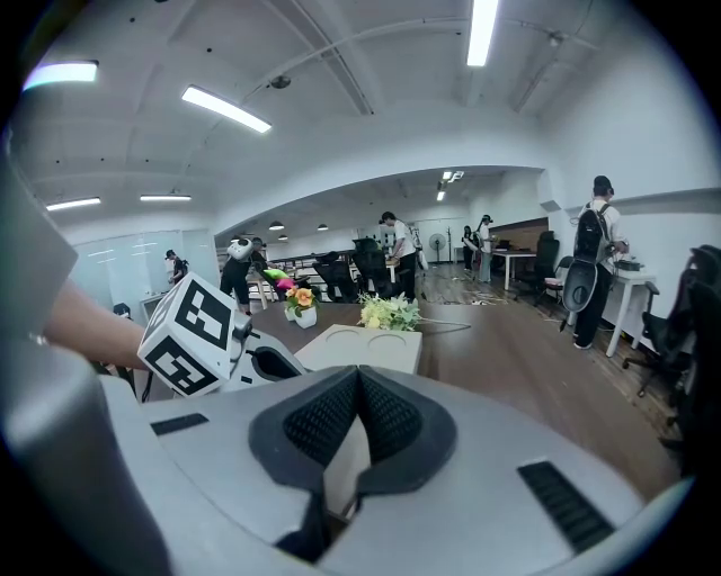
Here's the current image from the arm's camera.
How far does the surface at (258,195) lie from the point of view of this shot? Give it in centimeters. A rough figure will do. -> Around 324 centimeters
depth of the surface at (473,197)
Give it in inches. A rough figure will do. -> Around 167 inches
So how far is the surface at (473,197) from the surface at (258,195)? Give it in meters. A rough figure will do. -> Around 5.82 meters
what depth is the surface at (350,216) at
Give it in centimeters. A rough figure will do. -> Around 458 centimeters
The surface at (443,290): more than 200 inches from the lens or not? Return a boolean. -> False
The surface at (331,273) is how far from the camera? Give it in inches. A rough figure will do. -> Around 82 inches
